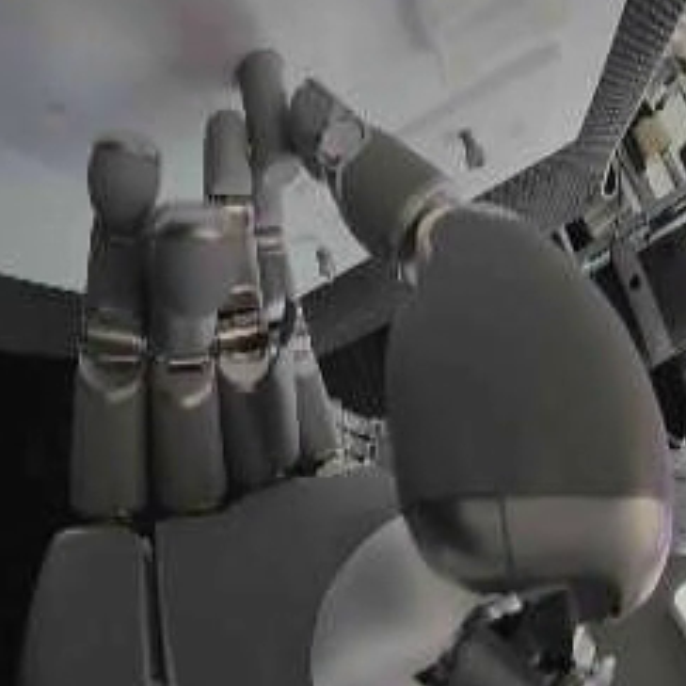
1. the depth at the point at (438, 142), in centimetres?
22.3 cm
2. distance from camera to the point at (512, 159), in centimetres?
29.8 cm
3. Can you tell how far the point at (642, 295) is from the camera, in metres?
1.037 m
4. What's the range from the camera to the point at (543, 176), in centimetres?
37.7 cm
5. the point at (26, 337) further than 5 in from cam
yes
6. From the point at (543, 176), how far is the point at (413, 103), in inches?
10.8 in
